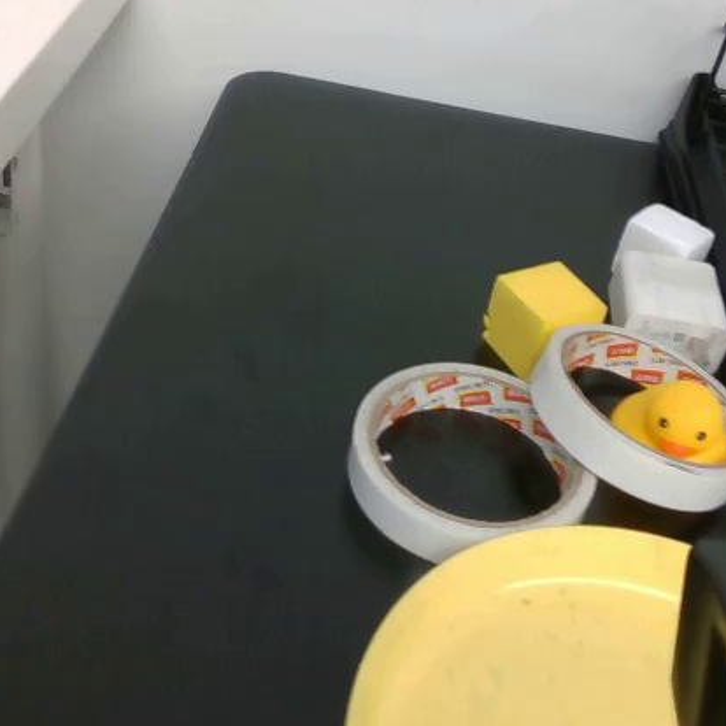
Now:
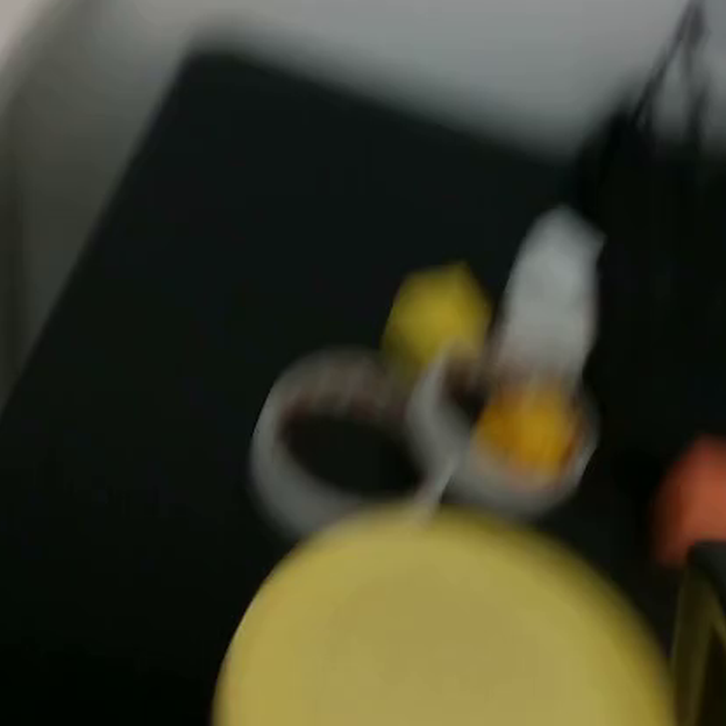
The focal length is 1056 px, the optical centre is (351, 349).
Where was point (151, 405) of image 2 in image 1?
[222, 439]
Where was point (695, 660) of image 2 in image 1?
on the gripper
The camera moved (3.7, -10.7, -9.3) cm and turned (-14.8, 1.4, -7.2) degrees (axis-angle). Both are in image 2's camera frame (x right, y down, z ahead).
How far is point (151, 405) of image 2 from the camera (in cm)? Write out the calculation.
Same point in image 1: (222, 439)
Lens distortion: small
Corrected for the turn = (222, 439) rotated by (14.8, -1.4, 7.2) degrees = (201, 146)
Parallax in y = 146 - 405 = -259 px
Pixels from centre = 146 - 349 = -203 px
Depth = (focal length * move down - pixels from centre * move ahead) / parallax = (1056 * (-10.7) - (-203) * (-9.3)) / (-259) = (-11299.2 - 1887.9) / (-259) = -13187.1 / (-259) = 50.9 cm
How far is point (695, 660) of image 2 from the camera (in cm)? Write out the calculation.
Same point in image 1: it moves with the camera, so can't triangulate
Depth ~ 10.8 cm
